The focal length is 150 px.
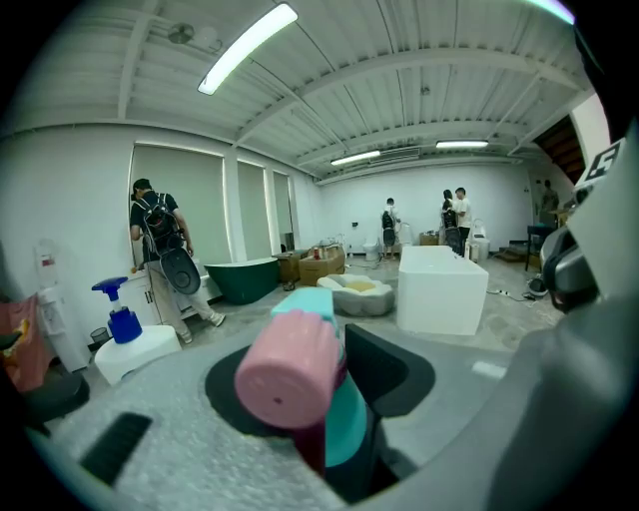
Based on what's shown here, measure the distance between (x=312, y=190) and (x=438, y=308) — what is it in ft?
14.67

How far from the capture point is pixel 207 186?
208.8cm

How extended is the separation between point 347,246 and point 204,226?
3930 mm

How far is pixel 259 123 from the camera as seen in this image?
1.82m

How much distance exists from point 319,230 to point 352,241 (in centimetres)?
116.5

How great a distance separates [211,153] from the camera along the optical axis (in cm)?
200.4

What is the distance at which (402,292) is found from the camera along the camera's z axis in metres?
1.22

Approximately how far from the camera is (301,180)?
13.586ft

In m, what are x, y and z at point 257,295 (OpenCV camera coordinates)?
(-0.980, 0.683, 2.200)

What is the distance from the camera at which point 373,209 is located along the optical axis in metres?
4.26

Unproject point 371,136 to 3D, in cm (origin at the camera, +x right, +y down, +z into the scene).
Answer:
(108.8, -244.0, 261.6)

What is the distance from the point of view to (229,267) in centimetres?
185.0

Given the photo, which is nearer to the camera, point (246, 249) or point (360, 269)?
point (246, 249)

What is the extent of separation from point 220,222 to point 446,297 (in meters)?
3.27

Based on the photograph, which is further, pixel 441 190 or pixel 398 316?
pixel 441 190

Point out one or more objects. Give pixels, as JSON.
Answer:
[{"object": "pink cap", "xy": [290, 369]}]

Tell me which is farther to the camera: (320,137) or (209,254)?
(320,137)

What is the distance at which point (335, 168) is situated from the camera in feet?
14.26
